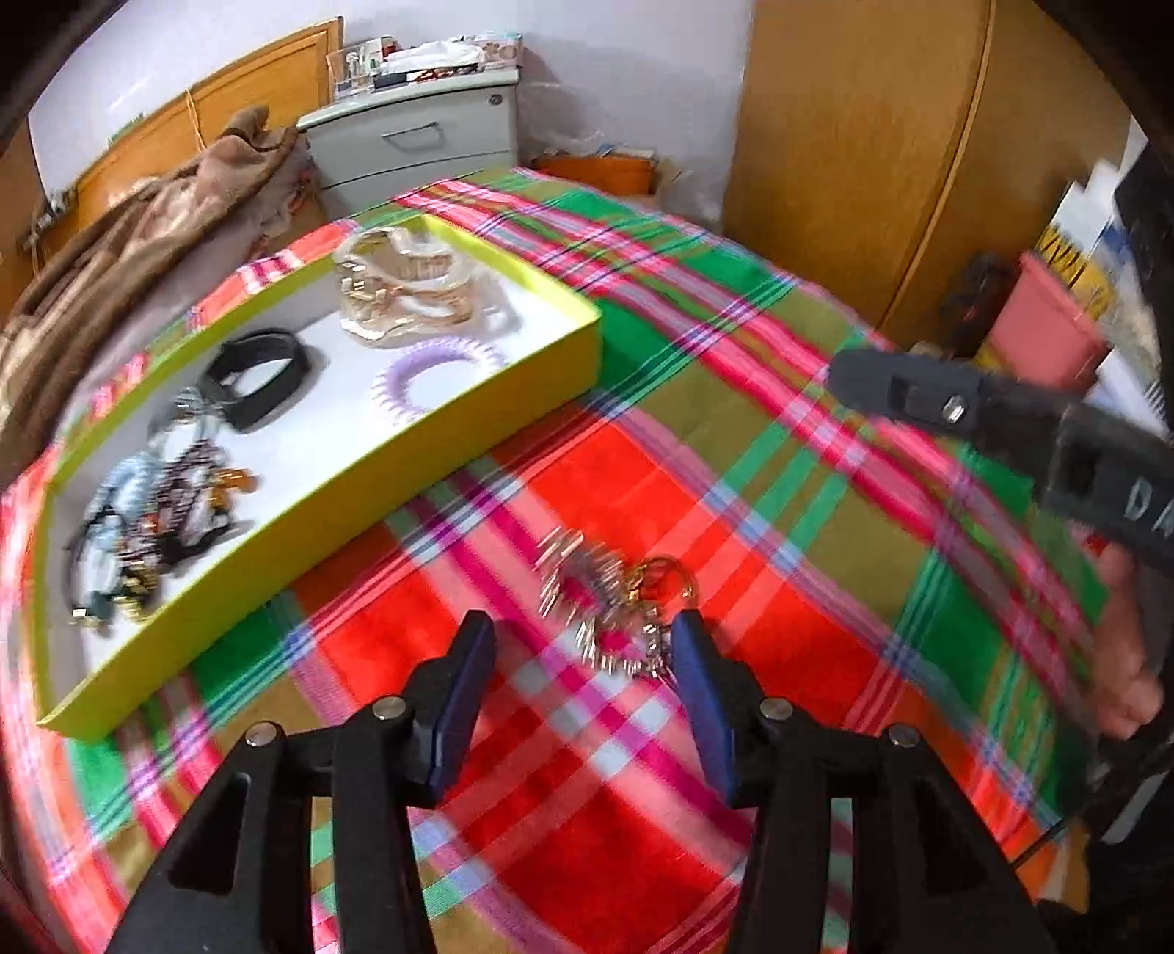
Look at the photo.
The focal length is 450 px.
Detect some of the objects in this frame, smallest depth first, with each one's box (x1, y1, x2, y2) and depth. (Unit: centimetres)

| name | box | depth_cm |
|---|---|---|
| yellow box | [27, 216, 602, 740] | 11.0 |
| black wristband | [198, 329, 310, 432] | 15.2 |
| purple spiral hair tie | [373, 336, 506, 426] | 16.2 |
| orange box | [535, 155, 655, 197] | 87.4 |

